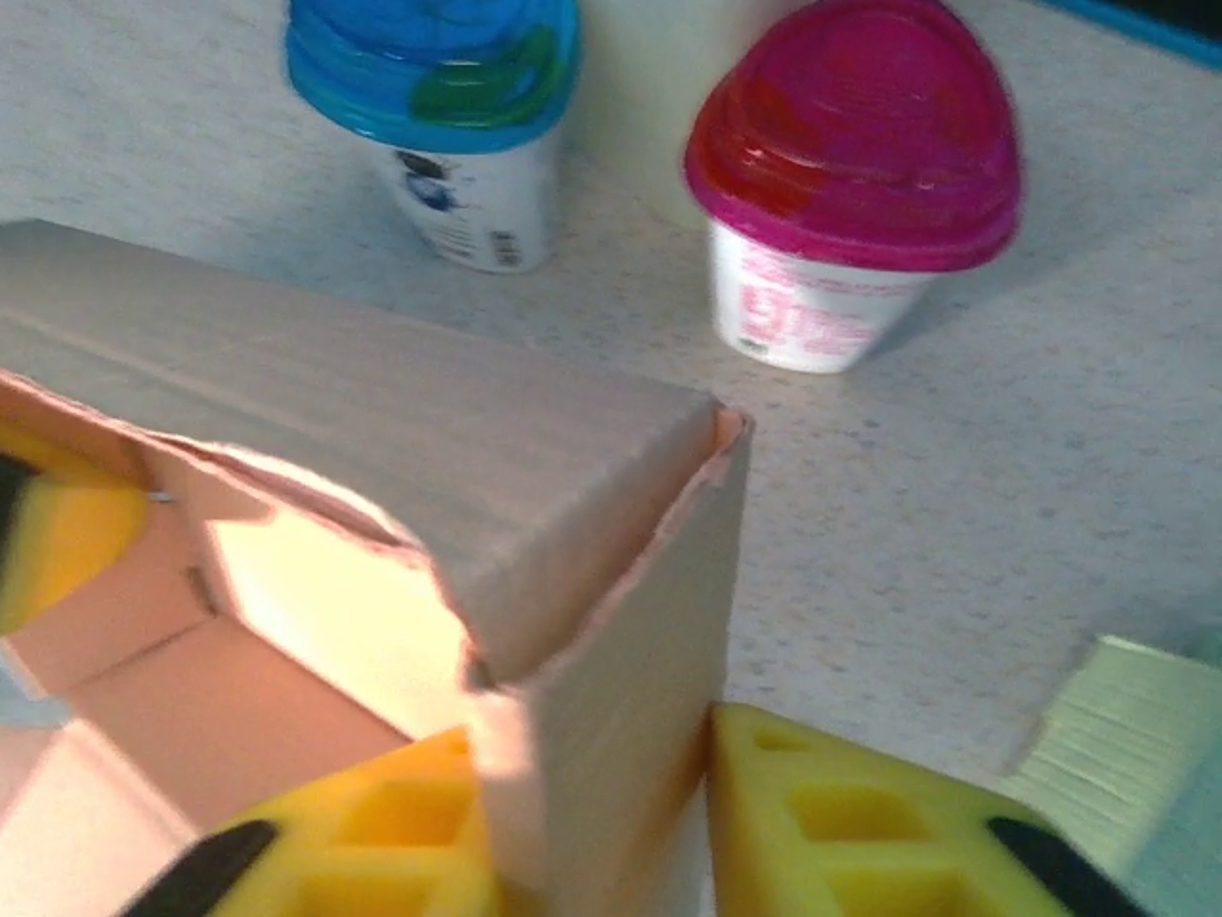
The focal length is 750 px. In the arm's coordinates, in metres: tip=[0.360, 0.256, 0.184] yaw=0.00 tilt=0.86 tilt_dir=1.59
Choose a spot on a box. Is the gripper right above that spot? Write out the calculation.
Box: at (478, 440)
Spot straight below the gripper: (624, 743)
Offset right in the image ≈ -0.012 m
Offset up in the image ≈ 0.023 m
Image right, in the arm's axes = (cos(yaw), sin(yaw)) = (cos(0.00), sin(0.00)) = (1.000, 0.000)
Image up, in the arm's axes = (-sin(yaw), cos(yaw)) = (0.000, 1.000)
Move = offset right * image right + offset up * image up = -0.012 * (1.000, 0.000) + 0.023 * (0.000, 1.000) = (-0.012, 0.023) m
Target = tip + move = (0.360, 0.256) + (-0.012, 0.023) = (0.348, 0.279) m
Distance to move = sqrt((-0.012)^2 + 0.023^2) = 0.026 m
Lined up (within 0.02 m)? 0.026 >= 0.02, so no
